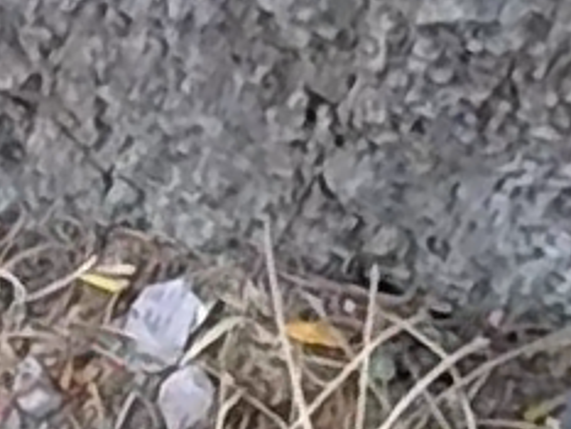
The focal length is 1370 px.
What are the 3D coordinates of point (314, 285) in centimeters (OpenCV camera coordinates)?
(2.3, 5.7, 109.6)

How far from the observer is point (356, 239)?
1.09 m

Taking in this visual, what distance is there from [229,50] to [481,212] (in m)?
0.23

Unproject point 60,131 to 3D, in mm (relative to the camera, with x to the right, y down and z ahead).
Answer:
(-180, -67, 1083)

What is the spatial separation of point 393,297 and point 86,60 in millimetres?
308

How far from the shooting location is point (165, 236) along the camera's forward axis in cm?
111.7

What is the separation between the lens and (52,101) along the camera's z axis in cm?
106.2

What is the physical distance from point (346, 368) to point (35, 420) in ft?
0.78

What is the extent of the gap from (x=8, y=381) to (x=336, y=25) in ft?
1.21

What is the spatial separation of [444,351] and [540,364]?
0.276 feet

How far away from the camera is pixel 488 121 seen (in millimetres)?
1003

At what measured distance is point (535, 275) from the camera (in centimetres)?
109.1

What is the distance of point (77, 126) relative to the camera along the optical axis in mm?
1073

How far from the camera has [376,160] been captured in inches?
40.75

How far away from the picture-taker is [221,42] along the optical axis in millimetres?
995

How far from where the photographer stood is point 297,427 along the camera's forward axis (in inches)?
40.12

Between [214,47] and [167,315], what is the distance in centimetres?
21.9

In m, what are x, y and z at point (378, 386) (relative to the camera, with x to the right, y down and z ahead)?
(0.070, 0.129, 1.037)
